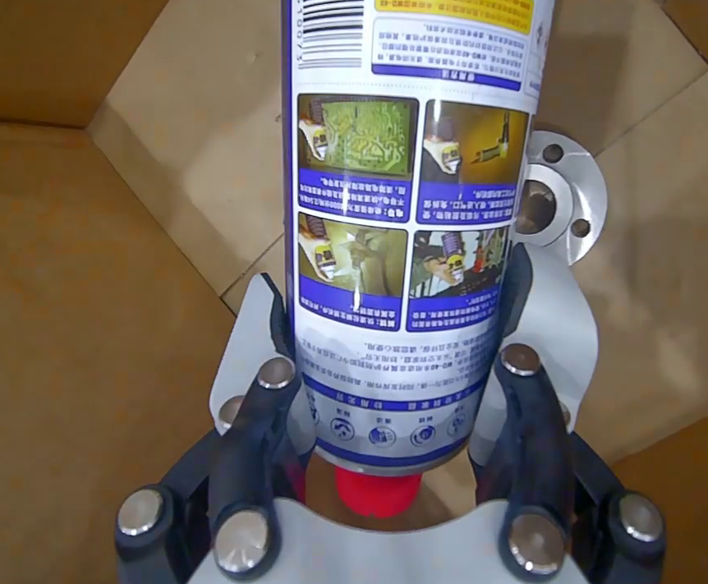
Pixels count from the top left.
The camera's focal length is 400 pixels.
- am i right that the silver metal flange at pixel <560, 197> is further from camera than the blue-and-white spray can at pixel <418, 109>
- yes
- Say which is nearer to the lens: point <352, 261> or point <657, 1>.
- point <352, 261>
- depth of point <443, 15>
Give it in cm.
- approx. 6 centimeters
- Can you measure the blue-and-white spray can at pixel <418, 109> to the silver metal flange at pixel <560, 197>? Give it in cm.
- approx. 10 centimeters
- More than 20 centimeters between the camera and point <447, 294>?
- no
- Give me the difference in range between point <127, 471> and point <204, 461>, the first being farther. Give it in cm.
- approx. 5 centimeters
